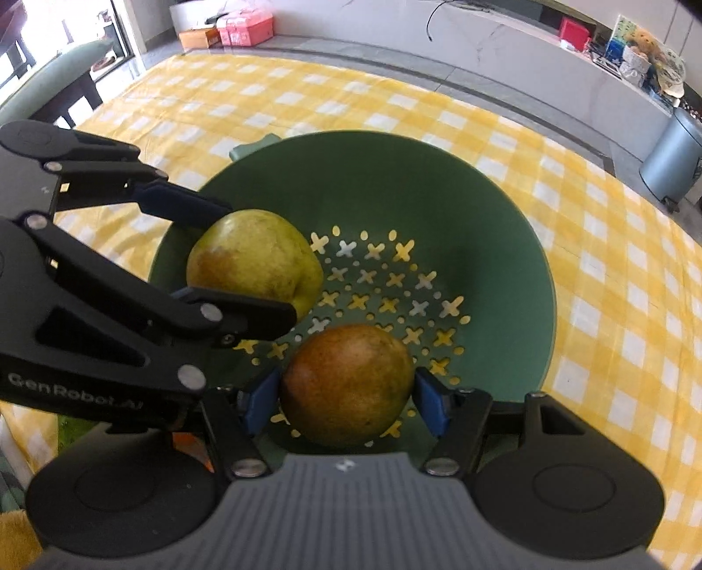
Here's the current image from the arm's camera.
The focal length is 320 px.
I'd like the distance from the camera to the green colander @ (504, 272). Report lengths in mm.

Close to 169 millimetres.

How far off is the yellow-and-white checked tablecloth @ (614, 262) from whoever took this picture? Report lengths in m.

It's roughly 0.234 metres from the lens.

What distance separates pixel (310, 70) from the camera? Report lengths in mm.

Around 377 millimetres.

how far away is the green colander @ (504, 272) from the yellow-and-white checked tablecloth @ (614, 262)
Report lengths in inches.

Estimated: 7.1 inches.

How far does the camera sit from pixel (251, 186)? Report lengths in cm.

Somewhere near 18.4 centimetres.

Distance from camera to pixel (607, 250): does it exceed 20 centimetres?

yes

